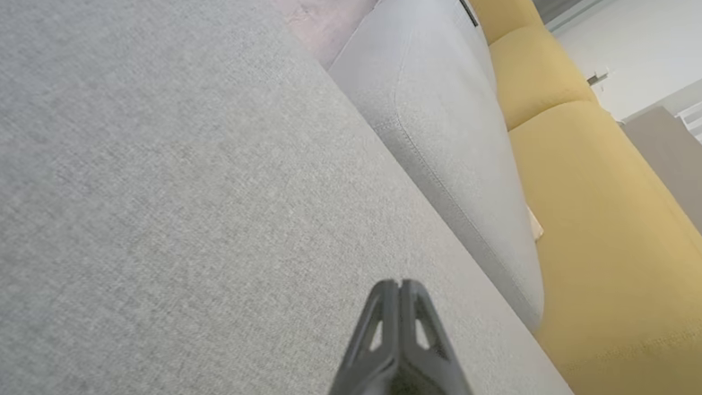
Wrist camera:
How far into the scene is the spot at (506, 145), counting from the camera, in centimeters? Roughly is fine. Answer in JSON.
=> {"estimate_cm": 115}
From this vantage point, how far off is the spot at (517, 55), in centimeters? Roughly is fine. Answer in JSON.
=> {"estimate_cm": 222}
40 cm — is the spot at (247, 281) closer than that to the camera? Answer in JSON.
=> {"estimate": true}
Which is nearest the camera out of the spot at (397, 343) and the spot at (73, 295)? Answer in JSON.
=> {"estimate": "spot at (397, 343)"}
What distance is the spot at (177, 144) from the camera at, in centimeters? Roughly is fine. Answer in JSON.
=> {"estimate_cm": 21}
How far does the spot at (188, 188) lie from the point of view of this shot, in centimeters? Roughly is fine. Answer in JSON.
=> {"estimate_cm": 20}
